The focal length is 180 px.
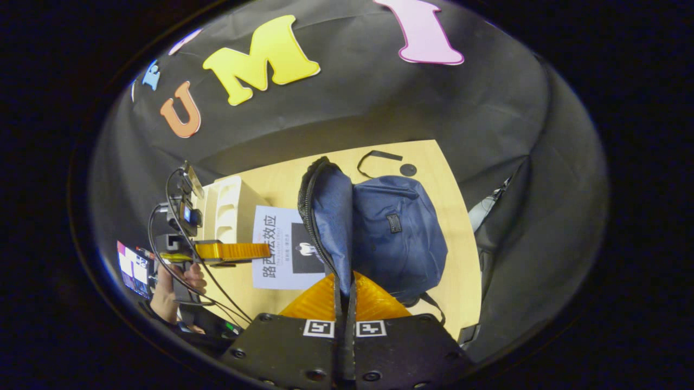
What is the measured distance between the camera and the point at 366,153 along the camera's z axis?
24.29 inches

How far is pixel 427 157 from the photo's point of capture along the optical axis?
1.780ft

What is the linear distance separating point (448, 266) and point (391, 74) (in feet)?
1.922

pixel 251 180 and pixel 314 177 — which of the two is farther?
pixel 251 180

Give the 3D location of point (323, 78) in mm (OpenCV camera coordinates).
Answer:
(-70, -386, 381)

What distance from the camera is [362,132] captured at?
1.856 feet

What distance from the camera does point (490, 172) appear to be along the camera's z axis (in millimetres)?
553

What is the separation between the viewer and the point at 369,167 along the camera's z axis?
22.86 inches

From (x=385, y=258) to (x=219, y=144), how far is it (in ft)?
2.649

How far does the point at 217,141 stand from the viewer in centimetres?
56.5

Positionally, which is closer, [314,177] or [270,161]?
[314,177]

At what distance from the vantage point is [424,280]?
12.48 inches

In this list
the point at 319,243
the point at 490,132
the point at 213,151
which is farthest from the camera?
the point at 213,151

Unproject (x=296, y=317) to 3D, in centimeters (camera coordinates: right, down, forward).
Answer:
(-2.9, 7.5, 7.4)

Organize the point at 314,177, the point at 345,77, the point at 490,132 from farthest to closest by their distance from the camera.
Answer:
the point at 490,132, the point at 345,77, the point at 314,177

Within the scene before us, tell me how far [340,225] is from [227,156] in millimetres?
788

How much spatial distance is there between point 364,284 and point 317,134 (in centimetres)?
57.0

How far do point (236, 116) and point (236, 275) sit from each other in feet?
2.163

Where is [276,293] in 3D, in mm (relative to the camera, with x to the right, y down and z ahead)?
(-215, 320, 420)

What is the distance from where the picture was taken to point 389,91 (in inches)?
15.85

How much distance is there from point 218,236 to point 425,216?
57.4 cm

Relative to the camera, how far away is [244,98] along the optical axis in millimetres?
420

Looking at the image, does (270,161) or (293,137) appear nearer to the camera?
(293,137)
